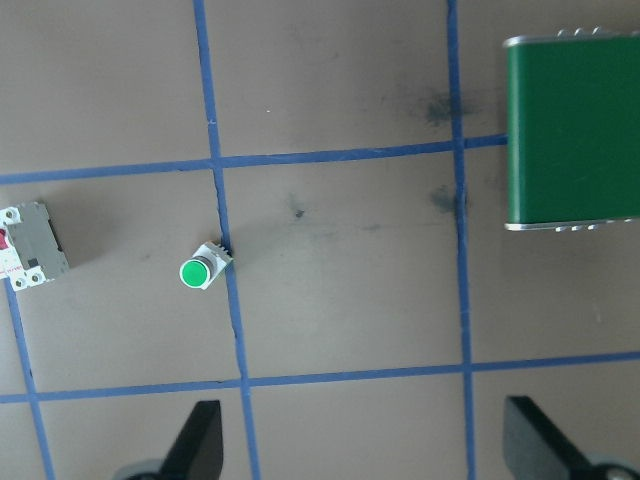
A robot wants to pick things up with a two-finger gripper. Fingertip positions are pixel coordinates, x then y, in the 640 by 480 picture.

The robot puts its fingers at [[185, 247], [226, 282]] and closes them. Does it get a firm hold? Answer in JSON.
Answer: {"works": true}

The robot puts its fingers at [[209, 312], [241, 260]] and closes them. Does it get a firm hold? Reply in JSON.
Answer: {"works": false, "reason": "slips"}

